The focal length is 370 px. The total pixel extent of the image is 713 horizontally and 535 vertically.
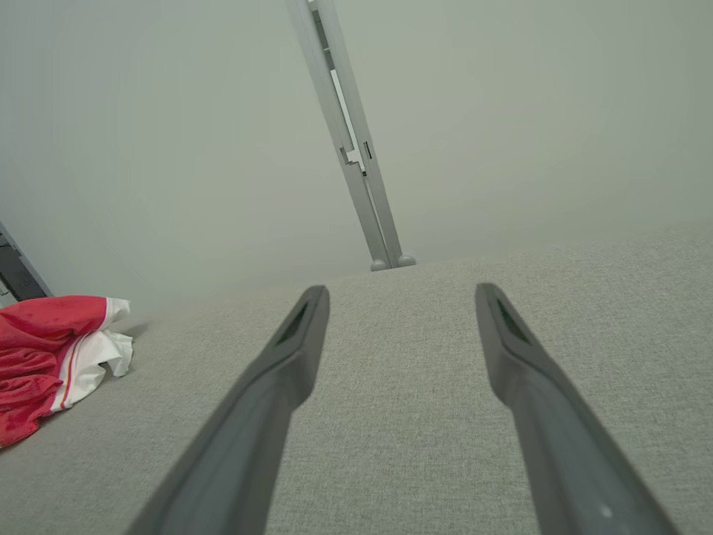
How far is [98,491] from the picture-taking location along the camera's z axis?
30.3 cm

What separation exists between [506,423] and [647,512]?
202mm

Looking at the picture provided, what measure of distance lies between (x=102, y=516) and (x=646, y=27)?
0.914 m

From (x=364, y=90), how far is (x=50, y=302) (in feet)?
1.961

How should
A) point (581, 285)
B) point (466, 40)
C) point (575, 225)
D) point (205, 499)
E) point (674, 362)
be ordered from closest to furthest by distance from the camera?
point (205, 499)
point (674, 362)
point (581, 285)
point (466, 40)
point (575, 225)

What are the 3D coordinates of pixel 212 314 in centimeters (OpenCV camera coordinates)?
(-20.1, 6.7, 53.6)

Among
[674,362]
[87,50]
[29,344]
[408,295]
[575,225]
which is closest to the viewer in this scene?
[674,362]

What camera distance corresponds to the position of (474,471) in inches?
8.37

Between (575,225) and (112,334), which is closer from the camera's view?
(112,334)

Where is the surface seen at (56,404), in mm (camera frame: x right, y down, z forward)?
(-335, 154, 428)

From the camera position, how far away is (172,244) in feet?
3.164

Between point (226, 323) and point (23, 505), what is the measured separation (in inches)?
9.73

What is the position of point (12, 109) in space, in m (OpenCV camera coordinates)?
(-0.798, -0.368, 0.880)

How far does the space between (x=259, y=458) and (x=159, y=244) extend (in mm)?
1031

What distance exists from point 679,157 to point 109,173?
1212 millimetres

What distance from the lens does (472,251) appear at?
789 millimetres

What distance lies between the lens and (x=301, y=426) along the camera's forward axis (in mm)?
287

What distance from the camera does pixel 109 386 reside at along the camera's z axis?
440mm

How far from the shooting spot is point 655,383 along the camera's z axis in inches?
8.64

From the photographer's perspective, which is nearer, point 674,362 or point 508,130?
point 674,362

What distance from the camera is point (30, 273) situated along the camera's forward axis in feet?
3.602

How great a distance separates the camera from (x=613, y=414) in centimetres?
21.2

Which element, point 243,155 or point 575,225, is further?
point 243,155
